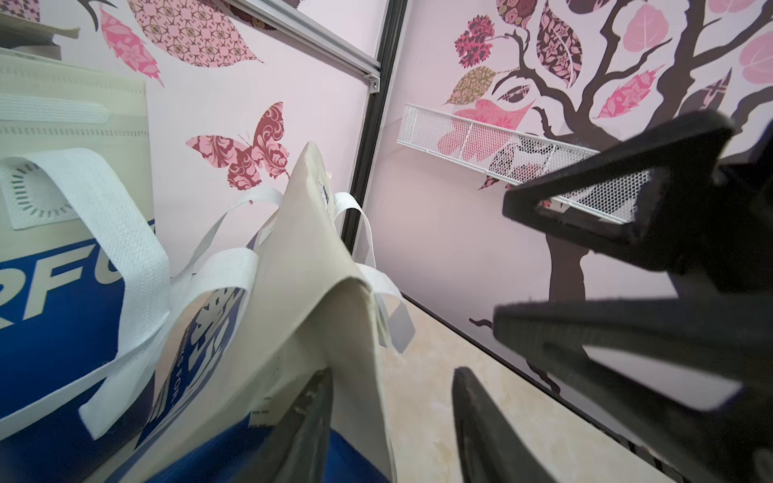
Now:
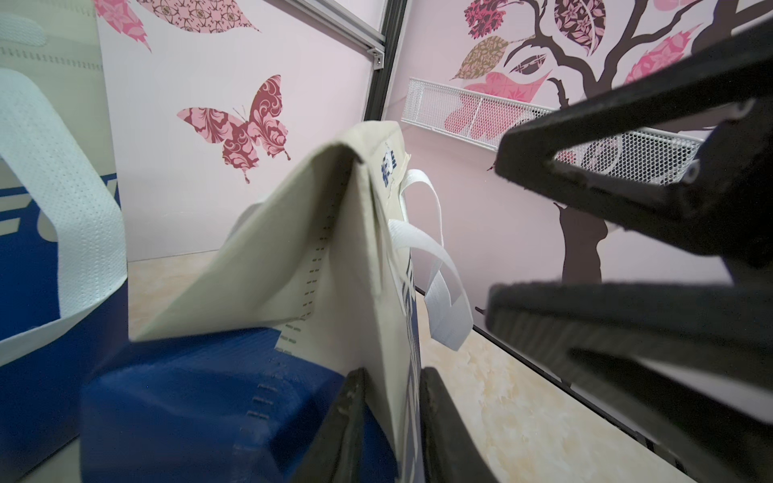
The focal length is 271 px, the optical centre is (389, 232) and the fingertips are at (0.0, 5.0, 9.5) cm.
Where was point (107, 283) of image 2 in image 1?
[154, 319]
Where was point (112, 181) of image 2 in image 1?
[154, 227]
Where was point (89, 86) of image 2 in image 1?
[139, 150]
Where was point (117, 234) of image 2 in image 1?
[165, 277]
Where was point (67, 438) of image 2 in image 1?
[110, 452]
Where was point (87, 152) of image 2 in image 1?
[140, 209]
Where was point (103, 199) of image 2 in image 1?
[155, 250]
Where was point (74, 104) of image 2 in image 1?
[127, 167]
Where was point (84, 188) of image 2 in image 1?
[142, 243]
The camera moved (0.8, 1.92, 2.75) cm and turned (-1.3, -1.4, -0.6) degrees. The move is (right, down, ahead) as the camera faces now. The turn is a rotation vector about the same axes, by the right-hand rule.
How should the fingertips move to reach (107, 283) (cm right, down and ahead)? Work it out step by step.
Match in image 1: (154, 319)
Lens distortion: small
Corrected for the turn = (154, 319) rotated by (1.3, 1.4, 0.6) degrees = (166, 308)
Shift in x = 166 - 107 = 59 px
Pixels from centre = 166 - 389 = -223 px
Depth = (focal length * move right - pixels from centre * move ahead) / shift = (271 * 0.8 - (-223) * 2.75) / 59 = (216.8 - (-613.25)) / 59 = 830.05 / 59 = 14.1 cm
Right of the camera: about -14.7 cm
Down from the camera: about 2.5 cm
From the fingertips = (right, down, depth) - fingertips = (-14.7, 2.5, 14.1) - (0.0, 5.0, 9.5) = (-14.7, -2.5, 4.6) cm
Would the fingertips close on that exact spot? no
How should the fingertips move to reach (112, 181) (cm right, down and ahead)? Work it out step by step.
Match in image 1: (154, 227)
Lens distortion: small
Corrected for the turn = (154, 227) rotated by (1.3, 1.4, 0.6) degrees = (165, 219)
Shift in x = 165 - 112 = 53 px
Pixels from centre = 165 - 389 = -224 px
Depth = (focal length * move right - pixels from centre * move ahead) / shift = (271 * 0.8 - (-224) * 2.75) / 53 = (216.8 - (-616)) / 53 = 832.8 / 53 = 15.7 cm
Right of the camera: about -16.1 cm
Down from the camera: about -2.8 cm
From the fingertips = (right, down, depth) - fingertips = (-16.1, -2.8, 15.7) - (0.0, 5.0, 9.5) = (-16.1, -7.8, 6.2) cm
Would the fingertips close on that exact spot? no
